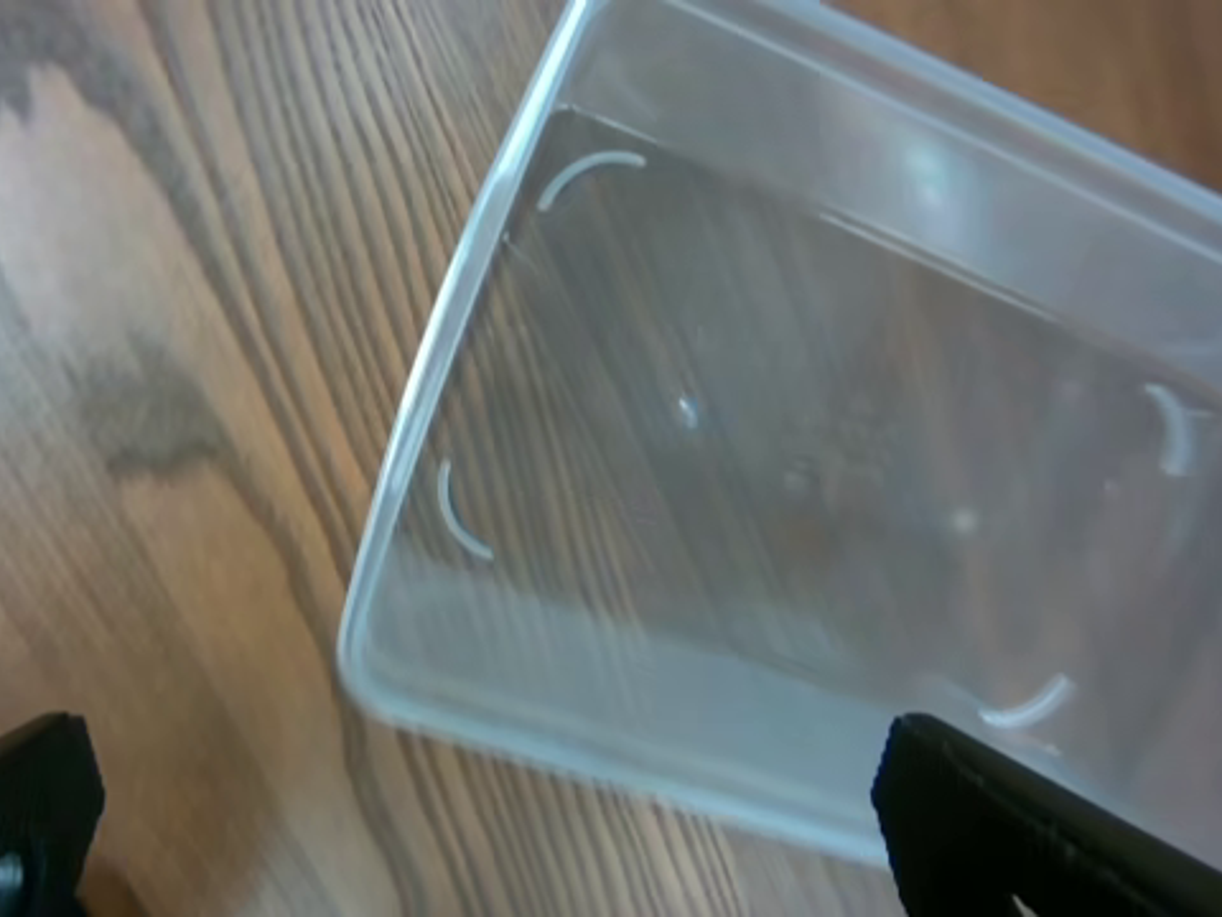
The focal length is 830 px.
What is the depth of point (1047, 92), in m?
0.289
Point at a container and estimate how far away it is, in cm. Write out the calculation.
Position in the image: (846, 454)
Edge pixels: (797, 842), (1018, 100)
Size in pixels = sqrt((1018 - 797)**2 + (842 - 100)**2) = 774 px
Physical size ~ 29.4 cm
Distance from the camera = focal length * physical size / size in pixels = 830 * 29.4 / 774 = 31.5 cm
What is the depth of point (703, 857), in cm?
33.4
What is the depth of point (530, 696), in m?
0.312
